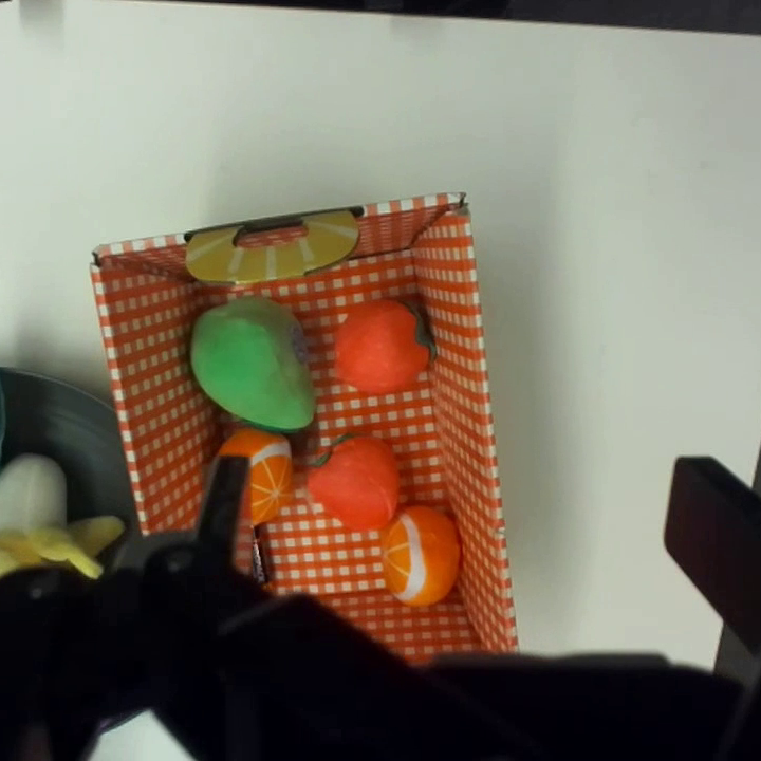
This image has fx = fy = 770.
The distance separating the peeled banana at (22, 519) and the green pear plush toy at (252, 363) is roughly 0.171 metres.
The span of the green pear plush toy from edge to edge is 0.063 metres.
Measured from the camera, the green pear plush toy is 0.409 metres away.
